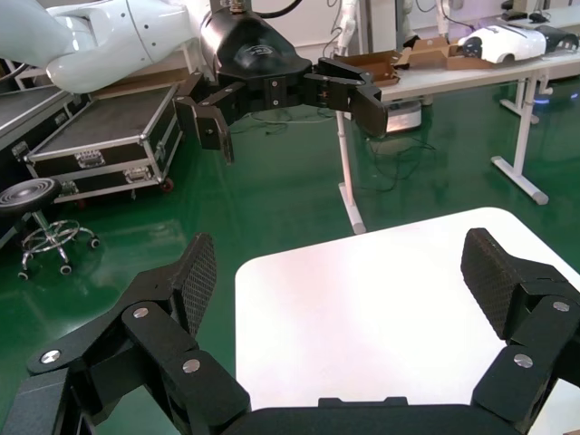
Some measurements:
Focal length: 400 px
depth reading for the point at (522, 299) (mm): 108
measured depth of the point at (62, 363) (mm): 88
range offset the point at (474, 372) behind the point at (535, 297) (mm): 419
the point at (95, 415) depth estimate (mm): 96
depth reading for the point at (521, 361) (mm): 78
